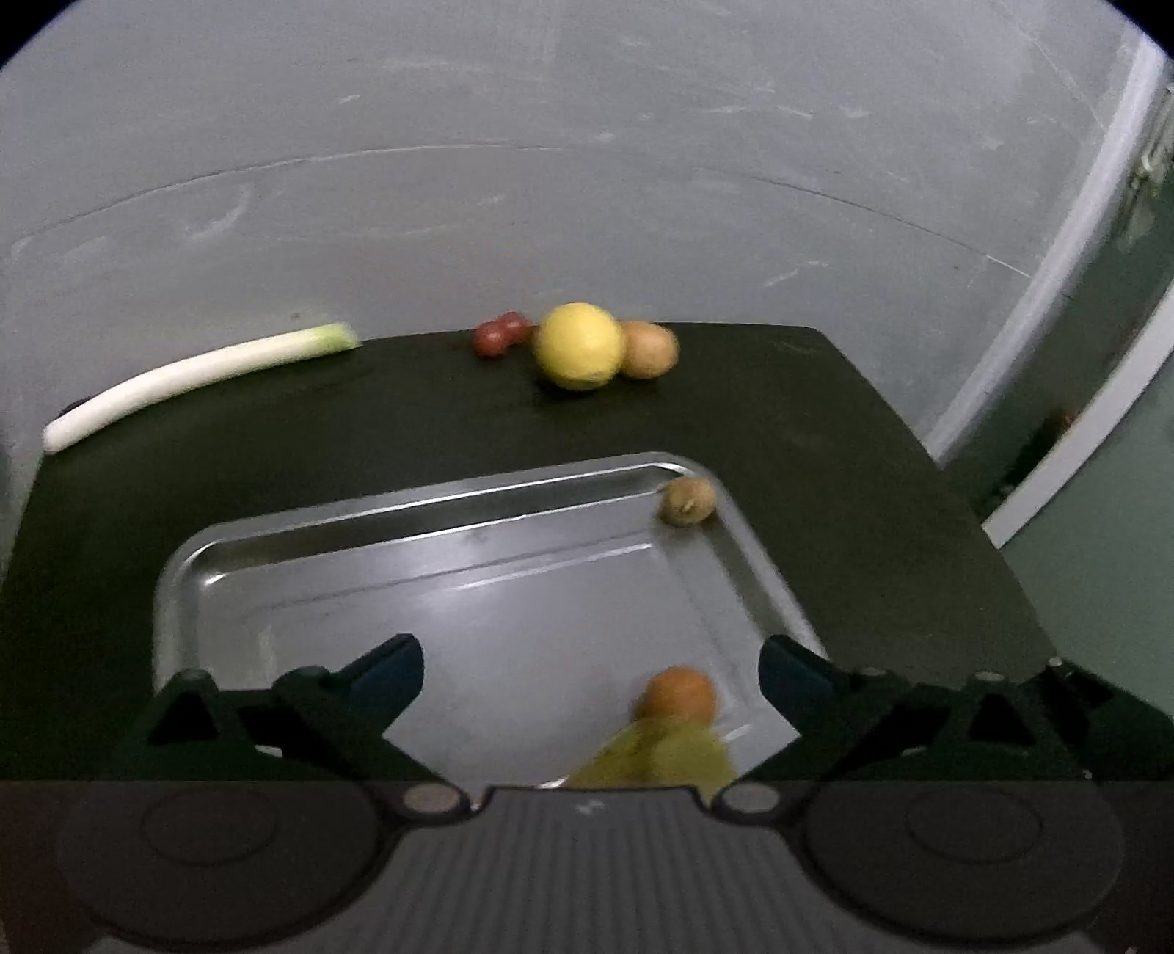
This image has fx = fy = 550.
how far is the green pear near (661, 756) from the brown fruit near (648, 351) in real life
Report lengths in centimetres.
roughly 25.0 cm
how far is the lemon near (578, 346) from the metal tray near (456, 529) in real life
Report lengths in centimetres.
roughly 13.1 cm
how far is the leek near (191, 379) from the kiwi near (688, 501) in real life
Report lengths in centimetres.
roughly 31.1 cm
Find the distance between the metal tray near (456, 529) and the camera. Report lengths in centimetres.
roughly 25.5 cm
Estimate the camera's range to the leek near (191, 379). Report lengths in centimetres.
roughly 26.9 cm
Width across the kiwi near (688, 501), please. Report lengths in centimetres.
roughly 3.0 cm
